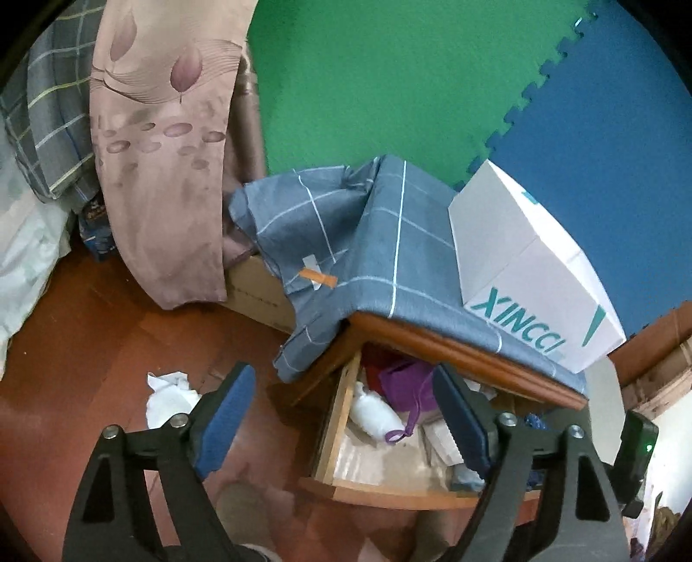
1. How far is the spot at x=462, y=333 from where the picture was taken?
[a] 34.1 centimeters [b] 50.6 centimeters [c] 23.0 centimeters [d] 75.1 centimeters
[c]
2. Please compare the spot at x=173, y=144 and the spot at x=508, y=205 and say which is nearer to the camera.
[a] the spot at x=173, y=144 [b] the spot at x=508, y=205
[b]
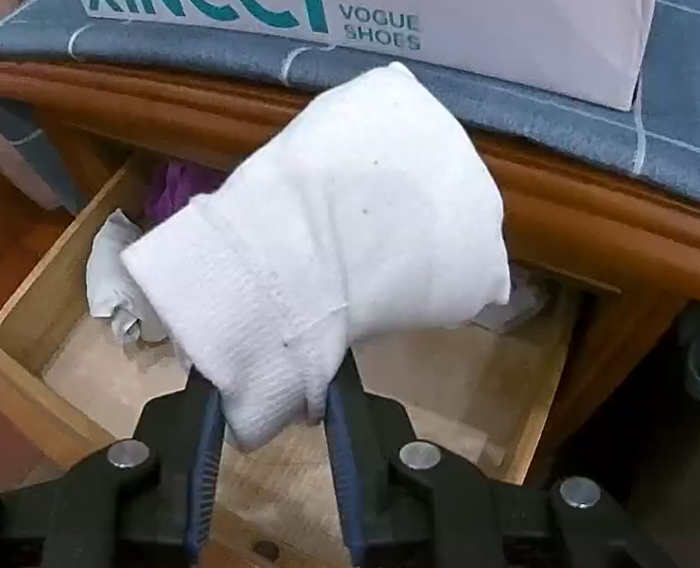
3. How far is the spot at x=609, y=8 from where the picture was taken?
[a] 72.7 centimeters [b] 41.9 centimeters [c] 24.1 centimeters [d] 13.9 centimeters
[d]
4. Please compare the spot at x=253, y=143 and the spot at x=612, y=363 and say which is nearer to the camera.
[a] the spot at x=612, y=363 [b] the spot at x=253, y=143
[b]
